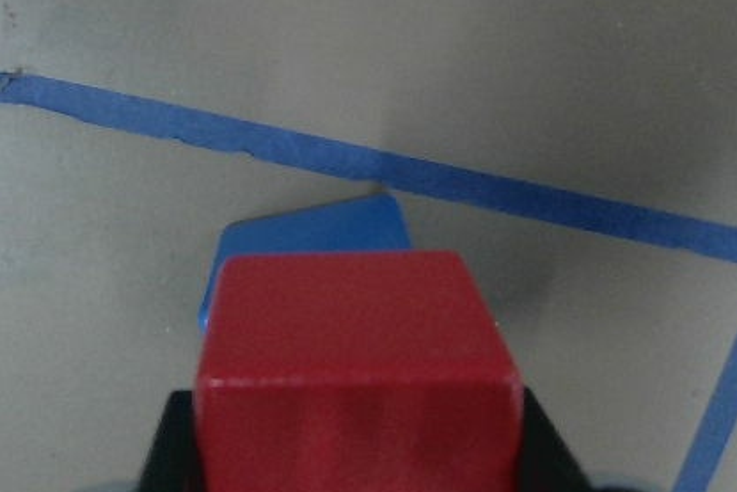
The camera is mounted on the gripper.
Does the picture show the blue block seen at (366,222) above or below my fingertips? Above
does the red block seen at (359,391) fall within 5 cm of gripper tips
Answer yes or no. Yes
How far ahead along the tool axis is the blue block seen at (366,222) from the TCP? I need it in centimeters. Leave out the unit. 5.0
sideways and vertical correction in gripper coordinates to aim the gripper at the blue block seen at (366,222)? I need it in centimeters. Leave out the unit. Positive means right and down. 0.8, -3.0
